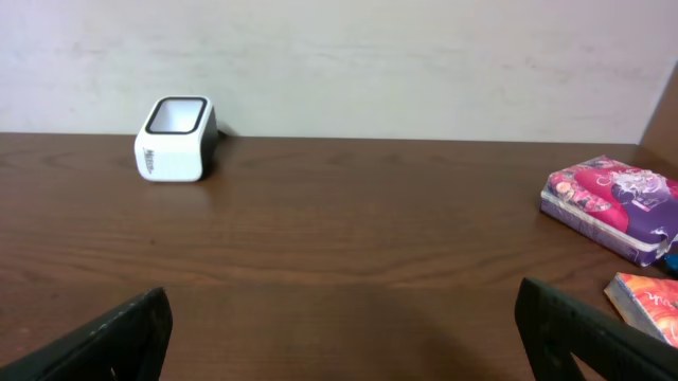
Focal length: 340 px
The surface at (422, 183) and the surface at (613, 157) are 35.5 cm apart.
Judging by eye, the surface at (469, 183) is 48.4 cm from the camera.
Looking at the surface at (407, 51) and the surface at (623, 178), the camera sits closer to the surface at (623, 178).
The 3D distance between the surface at (623, 178) and the surface at (314, 262) comes to 34.7 cm.
The surface at (422, 183) sits deeper in the scene than the surface at (314, 262), by 13.8 cm.
The surface at (417, 215) is at a depth of 41.6 cm.
